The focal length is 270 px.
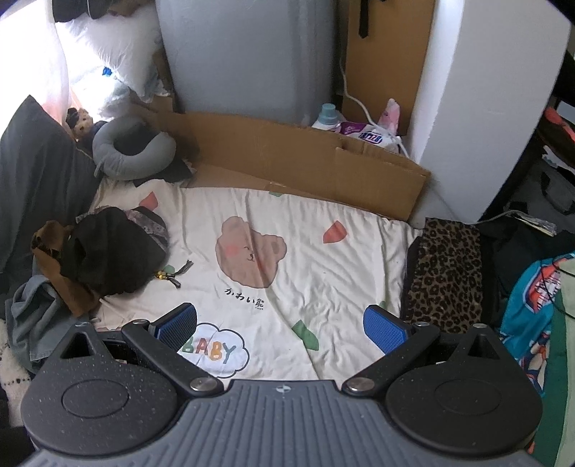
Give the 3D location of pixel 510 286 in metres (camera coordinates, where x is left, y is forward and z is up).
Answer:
(-0.574, 0.501, -0.112)

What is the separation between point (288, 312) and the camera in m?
0.582

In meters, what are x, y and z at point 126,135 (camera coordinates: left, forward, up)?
(0.537, 0.729, 0.359)

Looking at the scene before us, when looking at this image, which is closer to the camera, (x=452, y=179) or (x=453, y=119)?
(x=453, y=119)

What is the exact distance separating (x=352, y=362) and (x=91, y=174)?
92.1 centimetres

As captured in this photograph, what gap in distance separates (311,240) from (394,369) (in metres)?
0.619

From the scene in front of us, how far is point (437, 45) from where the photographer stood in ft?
1.451

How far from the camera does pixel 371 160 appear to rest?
58.0 centimetres

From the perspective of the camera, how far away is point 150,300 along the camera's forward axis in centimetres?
60.7

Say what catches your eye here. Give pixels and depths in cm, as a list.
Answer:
- grey appliance (244, 57): 56.7 cm
- white wall (484, 108): 37.9 cm
- folded leopard-print garment (446, 273): 53.5 cm

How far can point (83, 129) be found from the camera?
2.084 feet

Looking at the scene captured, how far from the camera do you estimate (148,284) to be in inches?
24.77

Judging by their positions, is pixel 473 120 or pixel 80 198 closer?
pixel 473 120

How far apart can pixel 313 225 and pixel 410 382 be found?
0.658m

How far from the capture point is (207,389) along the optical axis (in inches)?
2.11

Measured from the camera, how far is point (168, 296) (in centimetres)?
61.3

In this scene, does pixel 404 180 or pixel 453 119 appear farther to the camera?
pixel 404 180

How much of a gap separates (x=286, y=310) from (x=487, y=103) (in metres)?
0.630
